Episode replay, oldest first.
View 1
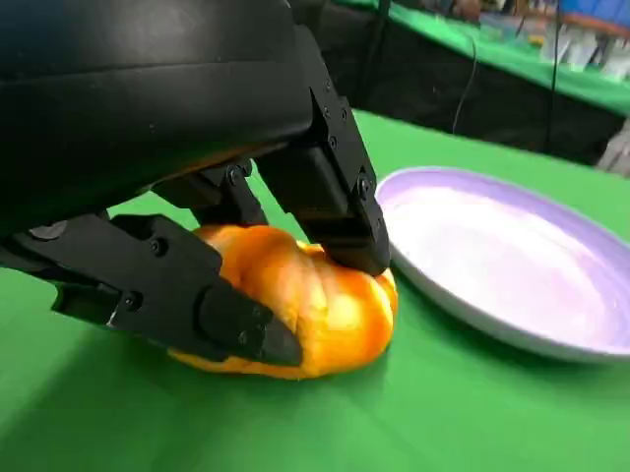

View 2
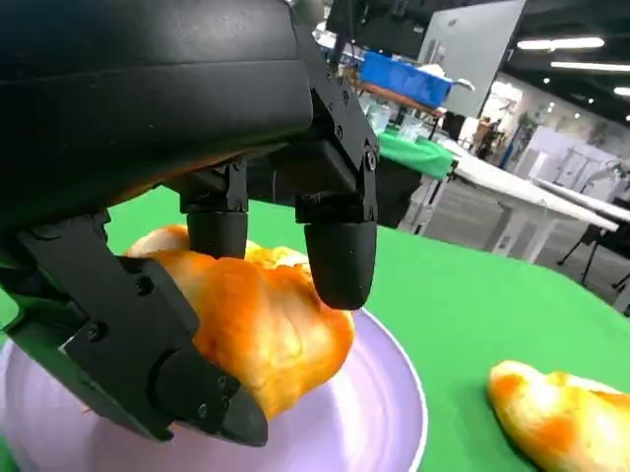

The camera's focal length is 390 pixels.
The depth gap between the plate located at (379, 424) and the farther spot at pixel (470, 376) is 8 cm.
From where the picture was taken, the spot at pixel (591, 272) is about 338 cm away.
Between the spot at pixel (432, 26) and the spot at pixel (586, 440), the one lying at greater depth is the spot at pixel (432, 26).
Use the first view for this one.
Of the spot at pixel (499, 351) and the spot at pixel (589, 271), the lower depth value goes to the spot at pixel (499, 351).
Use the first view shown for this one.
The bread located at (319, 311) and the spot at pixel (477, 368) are 10 cm apart.
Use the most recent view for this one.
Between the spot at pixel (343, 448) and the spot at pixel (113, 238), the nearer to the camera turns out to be the spot at pixel (343, 448).
